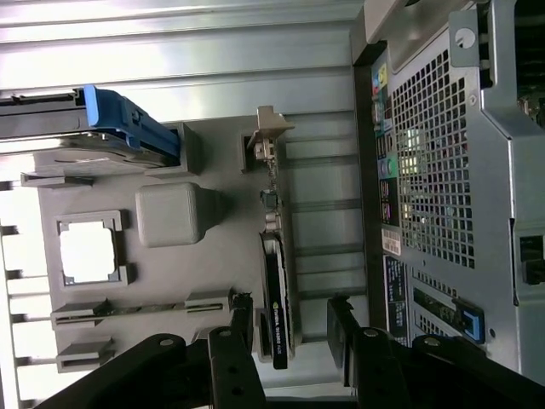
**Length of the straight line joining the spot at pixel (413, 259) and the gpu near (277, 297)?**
Approximately 97 mm

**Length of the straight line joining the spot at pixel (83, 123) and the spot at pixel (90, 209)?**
Approximately 172 mm

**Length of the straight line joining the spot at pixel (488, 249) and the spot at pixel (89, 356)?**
Approximately 293 mm

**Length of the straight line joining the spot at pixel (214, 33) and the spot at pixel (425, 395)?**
Approximately 303 mm

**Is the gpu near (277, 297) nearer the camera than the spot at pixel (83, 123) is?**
Nope

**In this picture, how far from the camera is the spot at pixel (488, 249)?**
Approximately 149 mm

